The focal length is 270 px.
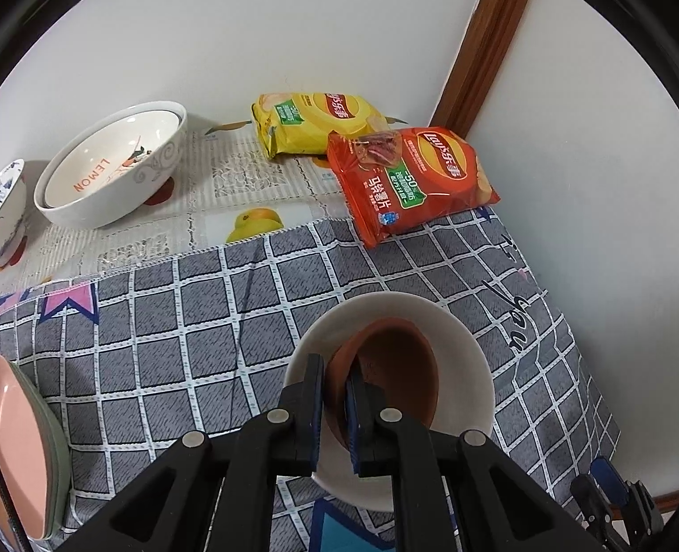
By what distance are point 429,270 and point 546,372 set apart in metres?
0.169

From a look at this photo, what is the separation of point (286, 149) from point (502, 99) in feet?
1.279

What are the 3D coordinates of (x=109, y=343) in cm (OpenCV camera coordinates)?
(-18.0, 5.0, 15.4)

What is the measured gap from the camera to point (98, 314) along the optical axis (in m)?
0.161

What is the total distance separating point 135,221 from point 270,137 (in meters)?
0.164

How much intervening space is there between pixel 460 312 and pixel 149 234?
288 millimetres

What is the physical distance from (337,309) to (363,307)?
0.69 inches

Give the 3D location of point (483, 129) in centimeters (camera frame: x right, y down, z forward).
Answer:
(26.9, -27.9, 40.8)

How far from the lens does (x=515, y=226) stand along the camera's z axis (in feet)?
1.359

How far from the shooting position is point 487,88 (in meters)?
0.352

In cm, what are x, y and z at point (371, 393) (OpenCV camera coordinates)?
(1.2, 4.1, 9.0)

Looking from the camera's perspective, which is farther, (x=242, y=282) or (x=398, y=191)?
(x=398, y=191)

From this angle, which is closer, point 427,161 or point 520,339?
point 520,339

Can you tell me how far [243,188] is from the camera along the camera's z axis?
262 mm

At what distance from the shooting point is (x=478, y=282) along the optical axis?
253mm

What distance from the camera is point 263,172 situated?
28.0cm

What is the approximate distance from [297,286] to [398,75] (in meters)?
0.405

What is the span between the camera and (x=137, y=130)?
0.798 ft

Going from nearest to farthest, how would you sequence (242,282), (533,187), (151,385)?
(151,385) → (242,282) → (533,187)

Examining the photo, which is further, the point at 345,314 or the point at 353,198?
the point at 353,198

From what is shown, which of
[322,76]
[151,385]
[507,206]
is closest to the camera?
[151,385]

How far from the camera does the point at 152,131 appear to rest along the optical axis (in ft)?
0.814

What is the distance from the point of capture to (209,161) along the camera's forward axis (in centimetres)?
27.9
